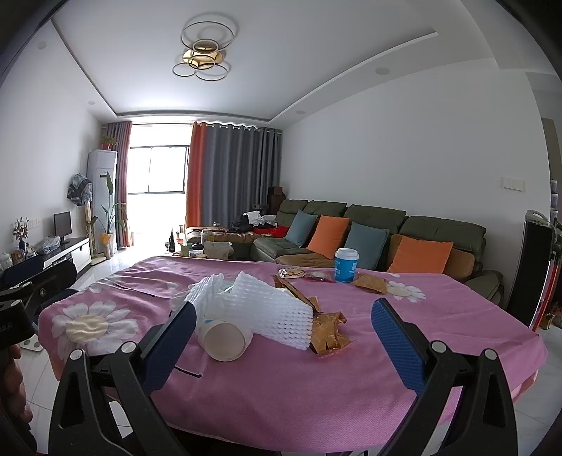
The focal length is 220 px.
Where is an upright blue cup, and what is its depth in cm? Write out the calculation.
Location: (345, 265)
Edge pixels: (334, 264), (357, 266)
Size in pixels = sqrt((357 - 334)^2 + (266 - 264)^2) = 23 px
Physical size ≈ 5.8 cm
Depth = focal length * physical size / size in pixels = 220 * 5.8 / 23 = 55.5 cm
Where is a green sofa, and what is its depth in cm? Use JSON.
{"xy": [378, 217], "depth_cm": 184.5}
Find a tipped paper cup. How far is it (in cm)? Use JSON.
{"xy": [224, 338], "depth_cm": 22.4}
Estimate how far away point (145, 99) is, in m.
2.210
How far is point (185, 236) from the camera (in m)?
2.609
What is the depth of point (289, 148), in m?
3.887
